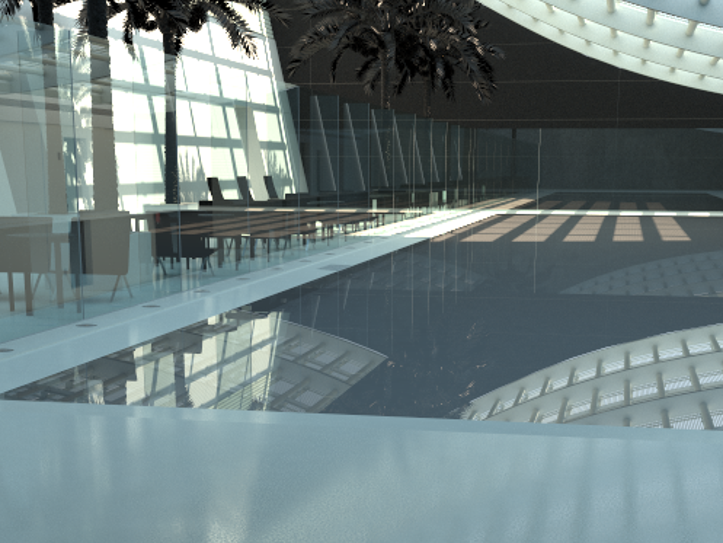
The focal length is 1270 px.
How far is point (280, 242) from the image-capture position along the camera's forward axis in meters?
19.5

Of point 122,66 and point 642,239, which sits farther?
point 642,239

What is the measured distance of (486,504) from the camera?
18.2ft

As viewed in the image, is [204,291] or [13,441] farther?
[204,291]

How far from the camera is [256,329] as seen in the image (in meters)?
12.1

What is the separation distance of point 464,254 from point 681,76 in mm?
22999

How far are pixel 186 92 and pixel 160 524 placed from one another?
10.7 metres

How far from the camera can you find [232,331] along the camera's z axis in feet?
39.2

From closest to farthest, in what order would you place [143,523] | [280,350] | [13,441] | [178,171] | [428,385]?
1. [143,523]
2. [13,441]
3. [428,385]
4. [280,350]
5. [178,171]

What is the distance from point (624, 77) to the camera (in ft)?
145

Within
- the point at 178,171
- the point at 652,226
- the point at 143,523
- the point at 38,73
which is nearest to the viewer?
the point at 143,523

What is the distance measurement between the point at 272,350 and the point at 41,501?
17.0 ft

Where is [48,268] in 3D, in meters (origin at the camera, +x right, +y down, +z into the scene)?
(-2.83, -0.01, 11.64)

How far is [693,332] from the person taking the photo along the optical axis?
1197cm

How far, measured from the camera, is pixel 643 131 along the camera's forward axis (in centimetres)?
4277

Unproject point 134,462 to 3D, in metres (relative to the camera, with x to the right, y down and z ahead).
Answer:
(-1.15, 0.96, 6.36)

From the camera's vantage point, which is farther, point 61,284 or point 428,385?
point 61,284

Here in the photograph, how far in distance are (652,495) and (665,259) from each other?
16219 mm

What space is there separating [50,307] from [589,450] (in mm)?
6437

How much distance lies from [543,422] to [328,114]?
15.4m

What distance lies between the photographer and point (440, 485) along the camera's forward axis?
19.4ft

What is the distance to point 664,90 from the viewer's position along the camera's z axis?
1726 inches

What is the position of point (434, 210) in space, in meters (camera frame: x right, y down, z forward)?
(1.97, -1.59, 35.22)
